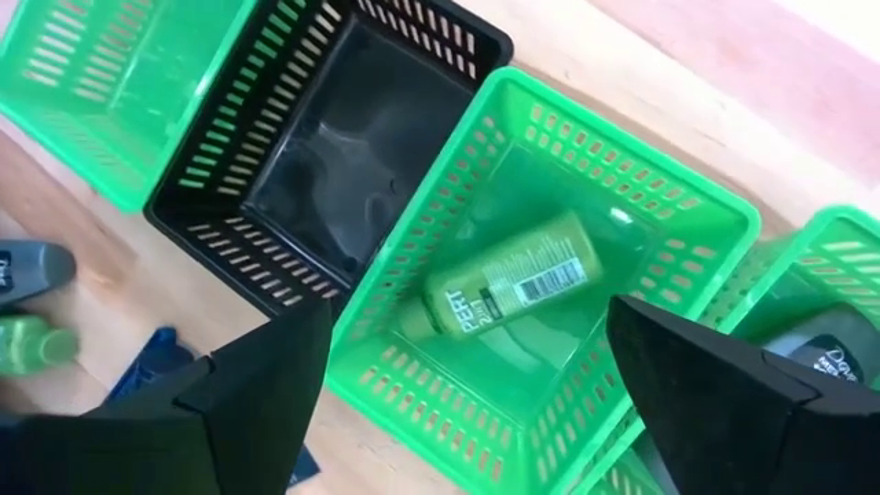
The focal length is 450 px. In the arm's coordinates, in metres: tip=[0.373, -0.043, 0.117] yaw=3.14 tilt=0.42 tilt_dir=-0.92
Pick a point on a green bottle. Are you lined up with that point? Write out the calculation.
Green bottle: at (509, 294)
Going straight down, the gripper lands at: (517, 282)
Error right in the image ≈ -0.004 m
Error up in the image ≈ -0.006 m
Image right, in the arm's axes = (cos(yaw), sin(yaw)) = (cos(3.14), sin(3.14)) = (-1.000, 0.002)
Image up, in the arm's axes = (-sin(yaw), cos(yaw)) = (-0.002, -1.000)
Move = error right × image right + error up × image up = -0.004 × (-1.000, 0.002) + (-0.006) × (-0.002, -1.000) = (0.004, 0.006) m
Target = tip + move = (0.373, -0.043) + (0.004, 0.006) = (0.377, -0.037) m
Distance to move = √(0.004² + 0.006²) = 0.007 m
Lined up (within 0.02 m)? 0.007 < 0.02, so yes
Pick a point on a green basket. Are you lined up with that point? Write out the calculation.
Green basket: at (688, 222)
Going straight down, the gripper lands at: (517, 282)
Error right in the image ≈ 0.070 m
Error up in the image ≈ 0.027 m
Image right, in the arm's axes = (cos(yaw), sin(yaw)) = (cos(3.14), sin(3.14)) = (-1.000, 0.002)
Image up, in the arm's axes = (-sin(yaw), cos(yaw)) = (-0.002, -1.000)
Move = error right × image right + error up × image up = 0.070 × (-1.000, 0.002) + 0.027 × (-0.002, -1.000) = (-0.070, -0.027) m
Target = tip + move = (0.373, -0.043) + (-0.070, -0.027) = (0.303, -0.070) m
Distance to move = √((-0.070)² + (-0.027)²) = 0.075 m
Lined up (within 0.02 m)? 0.075 ≥ 0.02, so no
